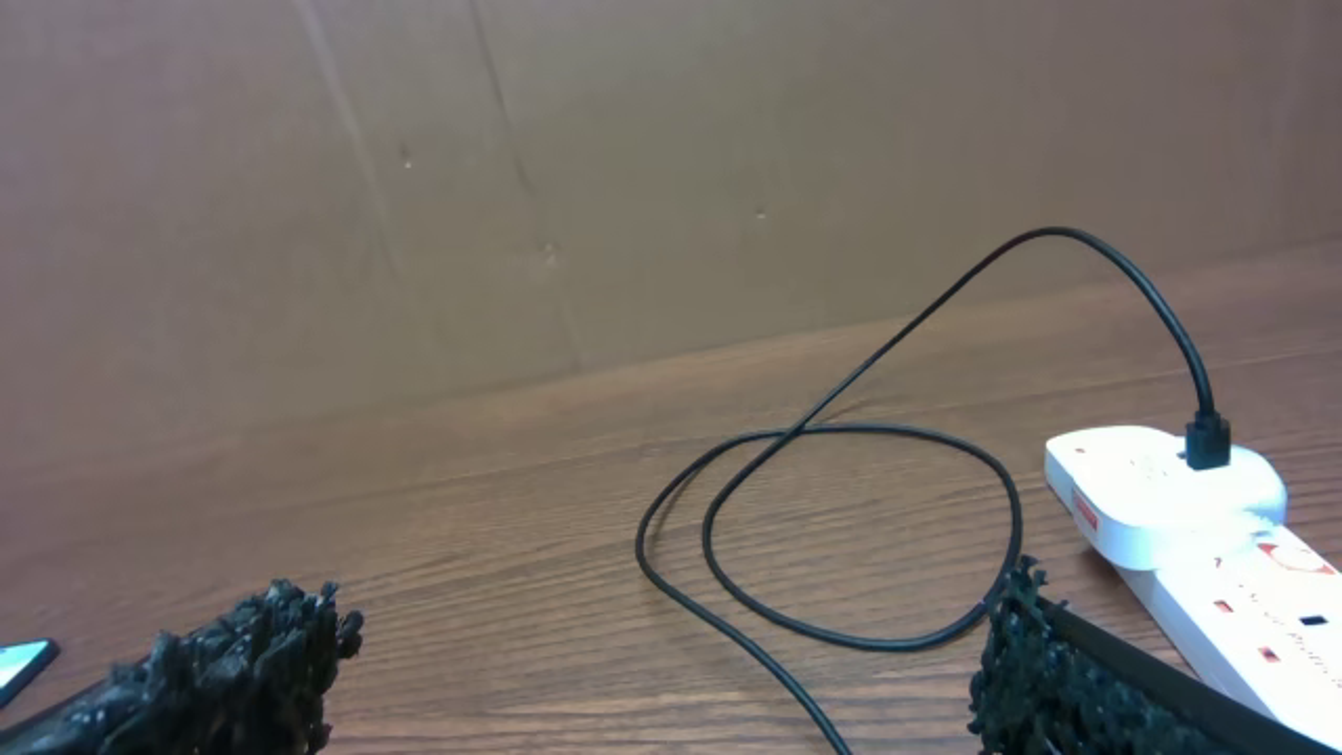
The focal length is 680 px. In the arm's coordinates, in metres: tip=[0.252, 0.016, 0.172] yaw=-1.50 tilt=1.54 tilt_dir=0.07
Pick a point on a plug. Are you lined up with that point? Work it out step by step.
Plug: pixel (1208, 428)
Where the gripper would land if lowered vertically: below the image
Error right in the image ≈ 0.195 m
Error up in the image ≈ 0.163 m
Image right, in the arm's axes = (cos(yaw), sin(yaw)) = (cos(-1.50), sin(-1.50)) = (0.071, -0.997)
Image up, in the arm's axes = (-sin(yaw), cos(yaw)) = (0.997, 0.071)
Move = error right * image right + error up * image up = 0.195 * (0.071, -0.997) + 0.163 * (0.997, 0.071) = (0.176, -0.183) m
Target = tip + move = (0.252, 0.016) + (0.176, -0.183) = (0.428, -0.167) m
Distance to move = sqrt(0.176^2 + (-0.183)^2) = 0.254 m
Lined up (within 0.02 m)? 0.254 >= 0.02, so no
